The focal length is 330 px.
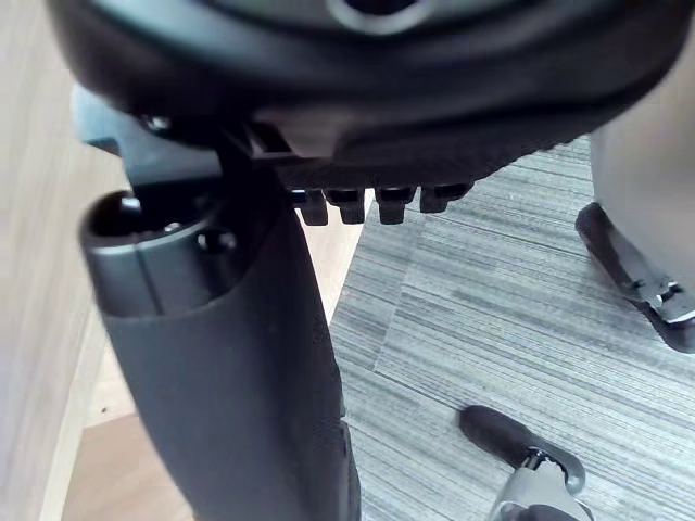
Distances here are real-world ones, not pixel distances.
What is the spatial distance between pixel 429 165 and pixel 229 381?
0.172ft

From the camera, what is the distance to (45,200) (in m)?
0.269

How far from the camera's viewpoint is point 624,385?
50.6 centimetres

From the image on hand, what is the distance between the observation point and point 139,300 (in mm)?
45

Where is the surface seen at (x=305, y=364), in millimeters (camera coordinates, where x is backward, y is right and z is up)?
(-63, -10, -19)

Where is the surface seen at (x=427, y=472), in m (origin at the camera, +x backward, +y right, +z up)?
(-0.594, 0.131, -0.379)

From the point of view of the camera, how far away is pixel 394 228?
0.648 m

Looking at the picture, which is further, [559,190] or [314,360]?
[559,190]

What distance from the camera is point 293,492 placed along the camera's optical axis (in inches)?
2.51

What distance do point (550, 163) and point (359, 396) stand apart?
552 millimetres

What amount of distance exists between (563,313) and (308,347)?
23.54 inches

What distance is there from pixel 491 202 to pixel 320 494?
603 mm

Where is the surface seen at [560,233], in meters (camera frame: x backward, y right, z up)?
(-0.552, 0.347, 0.052)

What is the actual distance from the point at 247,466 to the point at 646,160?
20.5 cm

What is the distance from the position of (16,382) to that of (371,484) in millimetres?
577

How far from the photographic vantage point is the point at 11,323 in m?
0.276

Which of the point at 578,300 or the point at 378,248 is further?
the point at 378,248

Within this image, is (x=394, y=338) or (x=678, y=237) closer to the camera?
(x=678, y=237)

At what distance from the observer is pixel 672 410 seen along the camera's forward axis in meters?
0.483

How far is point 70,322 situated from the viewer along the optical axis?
0.247 m

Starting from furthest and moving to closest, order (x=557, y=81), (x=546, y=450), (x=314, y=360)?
(x=546, y=450) > (x=314, y=360) > (x=557, y=81)

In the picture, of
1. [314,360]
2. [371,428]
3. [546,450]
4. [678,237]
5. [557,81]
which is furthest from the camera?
[371,428]

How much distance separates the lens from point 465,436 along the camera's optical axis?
578 millimetres
